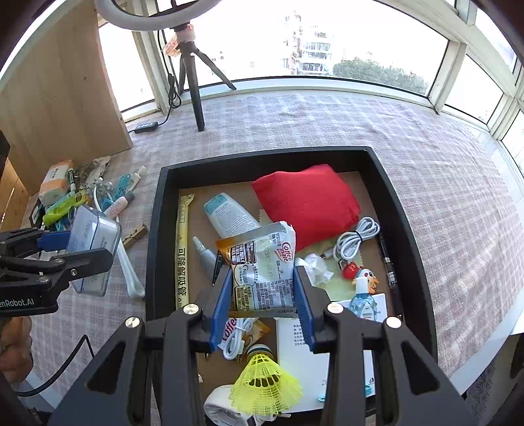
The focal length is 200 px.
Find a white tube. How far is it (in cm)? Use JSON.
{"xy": [229, 215], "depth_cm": 23.9}
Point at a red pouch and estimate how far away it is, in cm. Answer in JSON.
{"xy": [308, 206], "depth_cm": 21.9}
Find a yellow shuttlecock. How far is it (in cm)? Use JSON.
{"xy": [265, 380], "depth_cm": 14.2}
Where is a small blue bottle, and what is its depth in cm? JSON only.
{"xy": [362, 301], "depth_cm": 16.3}
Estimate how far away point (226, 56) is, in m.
0.36
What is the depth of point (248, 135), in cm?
34.7
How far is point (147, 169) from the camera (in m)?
0.32
